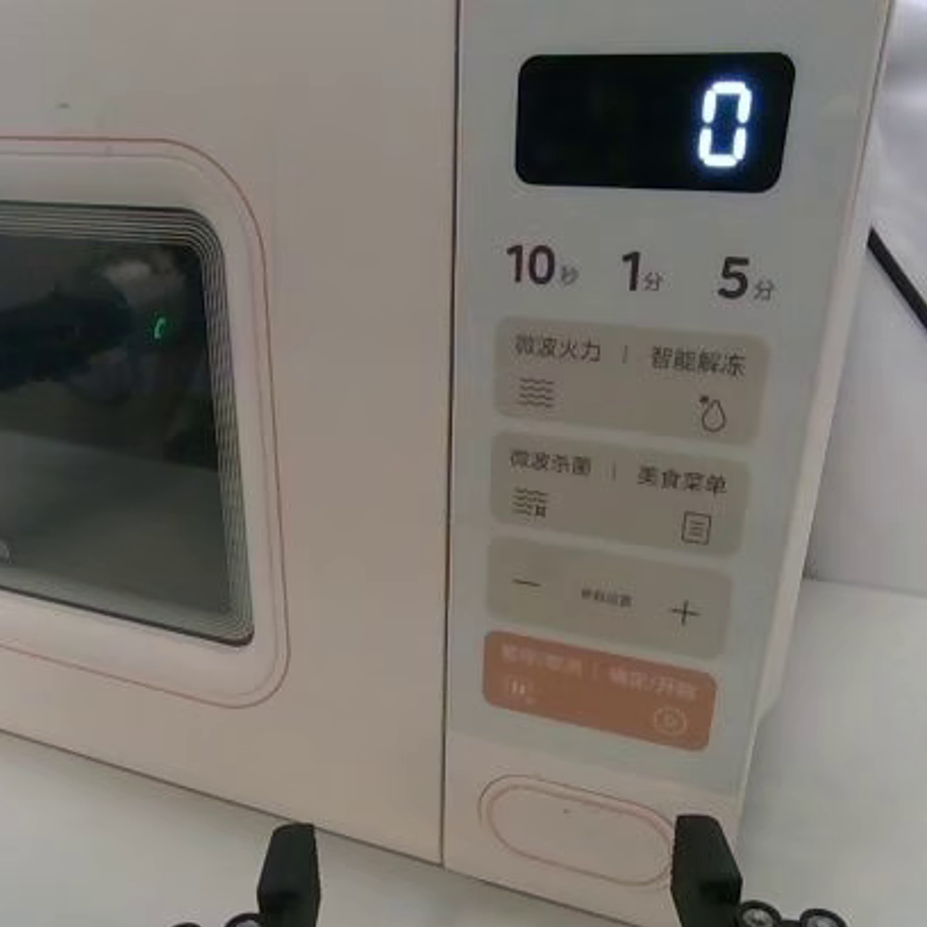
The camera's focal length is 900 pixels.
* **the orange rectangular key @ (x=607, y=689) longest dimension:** 58 mm
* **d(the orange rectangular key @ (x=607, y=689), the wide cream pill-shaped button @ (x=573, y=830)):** 48 mm
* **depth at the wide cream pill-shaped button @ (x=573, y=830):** 246 mm
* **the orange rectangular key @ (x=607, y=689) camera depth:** 224 mm
